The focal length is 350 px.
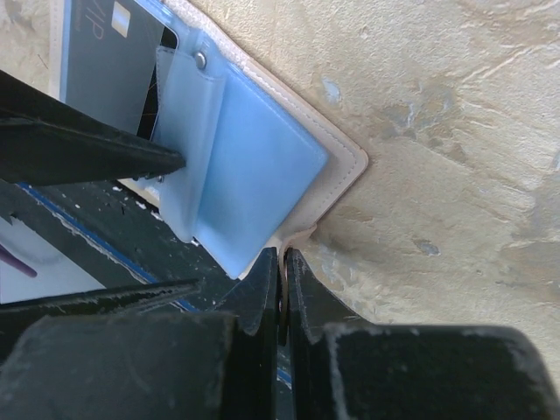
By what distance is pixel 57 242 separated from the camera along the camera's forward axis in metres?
0.283

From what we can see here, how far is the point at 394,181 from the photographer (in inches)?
4.99

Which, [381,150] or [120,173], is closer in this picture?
[381,150]

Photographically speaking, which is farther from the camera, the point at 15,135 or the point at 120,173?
the point at 120,173

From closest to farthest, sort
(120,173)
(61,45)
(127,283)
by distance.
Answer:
(120,173) → (61,45) → (127,283)

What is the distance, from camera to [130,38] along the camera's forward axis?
0.143 metres

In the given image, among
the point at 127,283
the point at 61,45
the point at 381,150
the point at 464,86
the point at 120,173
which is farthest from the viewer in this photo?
the point at 127,283

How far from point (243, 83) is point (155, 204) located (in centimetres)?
10.5

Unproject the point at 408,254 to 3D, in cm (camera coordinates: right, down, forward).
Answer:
(4.9, 1.6, 13.8)

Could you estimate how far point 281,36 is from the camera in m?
0.121

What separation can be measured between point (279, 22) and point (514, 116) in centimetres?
8.1

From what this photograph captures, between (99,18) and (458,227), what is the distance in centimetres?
17.1

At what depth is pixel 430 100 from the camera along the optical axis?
10.8cm

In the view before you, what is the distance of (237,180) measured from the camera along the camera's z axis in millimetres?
156

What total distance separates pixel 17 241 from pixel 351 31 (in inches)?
14.45

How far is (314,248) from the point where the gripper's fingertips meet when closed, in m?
0.019

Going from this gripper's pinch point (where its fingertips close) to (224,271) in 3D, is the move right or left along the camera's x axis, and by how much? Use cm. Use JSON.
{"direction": "left", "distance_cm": 3.5}

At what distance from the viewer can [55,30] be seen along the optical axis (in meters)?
0.174

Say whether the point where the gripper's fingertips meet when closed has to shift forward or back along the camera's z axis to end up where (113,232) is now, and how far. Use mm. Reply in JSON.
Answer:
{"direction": "forward", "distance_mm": 89}

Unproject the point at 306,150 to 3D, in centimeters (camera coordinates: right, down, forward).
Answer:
(0.8, -2.5, 13.2)

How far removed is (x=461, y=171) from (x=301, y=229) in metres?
0.069

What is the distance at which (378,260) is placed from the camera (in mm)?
147

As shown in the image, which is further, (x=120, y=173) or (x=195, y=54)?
(x=120, y=173)

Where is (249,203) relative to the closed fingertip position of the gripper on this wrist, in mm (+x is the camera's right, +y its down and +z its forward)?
(-16, -23, 8)

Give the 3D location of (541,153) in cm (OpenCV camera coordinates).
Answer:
(7.5, -1.8, 10.1)

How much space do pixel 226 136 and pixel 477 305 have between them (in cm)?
12.4

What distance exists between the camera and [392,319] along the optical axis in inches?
6.26
